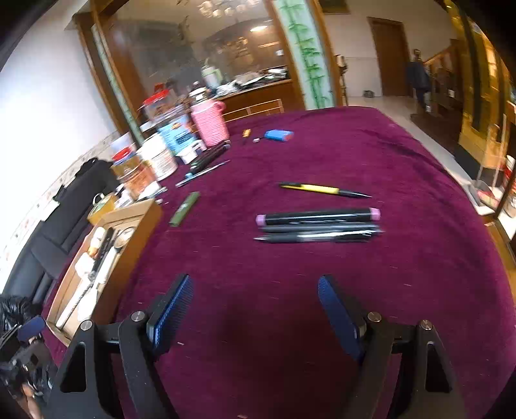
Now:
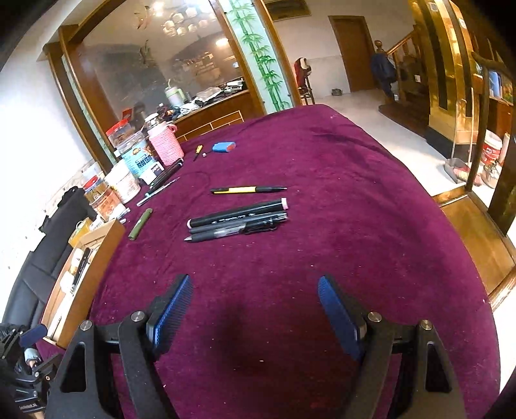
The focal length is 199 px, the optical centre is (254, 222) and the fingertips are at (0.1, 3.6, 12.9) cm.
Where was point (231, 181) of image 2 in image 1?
[299, 175]
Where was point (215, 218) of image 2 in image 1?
[296, 218]
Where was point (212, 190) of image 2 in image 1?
[279, 182]
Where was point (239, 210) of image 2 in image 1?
[324, 214]
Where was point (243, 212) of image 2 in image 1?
[329, 217]
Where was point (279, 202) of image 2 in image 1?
[368, 212]
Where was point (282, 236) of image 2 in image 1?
[374, 249]
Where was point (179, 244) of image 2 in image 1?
[247, 242]
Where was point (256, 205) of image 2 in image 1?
[343, 211]
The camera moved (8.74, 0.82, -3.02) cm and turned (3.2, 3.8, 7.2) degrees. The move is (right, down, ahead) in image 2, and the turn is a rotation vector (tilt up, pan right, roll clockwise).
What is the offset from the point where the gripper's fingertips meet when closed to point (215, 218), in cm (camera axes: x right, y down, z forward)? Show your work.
Match in image 1: (296, 218)
Lens distortion: small
Without the rotation = (296, 218) rotated by (-3.2, -3.8, -7.2) degrees = (282, 225)
Shift in x = 282 - 215 = 67 px
Pixels from centre = 282 - 254 = 28 px
Depth = (focal length × move right - pixels from centre × move ahead) / shift = (199 × 8.74 - 28 × (-3.02)) / 67 = (1739.26 - (-84.56)) / 67 = 1823.82 / 67 = 27.2 cm
Right of the camera = (x - centre x) × depth / focal length = (215 - 254) × 27.2 / 199 = -5.3 cm
Down from the camera = (y - centre y) × depth / focal length = (218 - 222) × 27.2 / 199 = -0.5 cm
Offset = (right, down, depth) - fingertips = (-5.3, -0.5, 27.2) - (0.1, 3.6, 12.9) = (-5.4, -4.1, 14.3) cm
Is that point where the fingertips would close? no
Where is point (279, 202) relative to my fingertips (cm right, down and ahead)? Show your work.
Match in image 1: (368, 212)
Lens distortion: too large to triangulate
Depth by eye ≈ 24.1 cm
Right of the camera = (x - centre x) × depth / focal length = (279 - 254) × 24.1 / 199 = 3.0 cm
Down from the camera = (y - centre y) × depth / focal length = (202 - 222) × 24.1 / 199 = -2.4 cm
Offset = (right, down, depth) - fingertips = (3.0, -2.4, 24.1) - (0.1, 3.6, 12.9) = (2.9, -6.0, 11.2) cm
Is that point where the fingertips would close? no
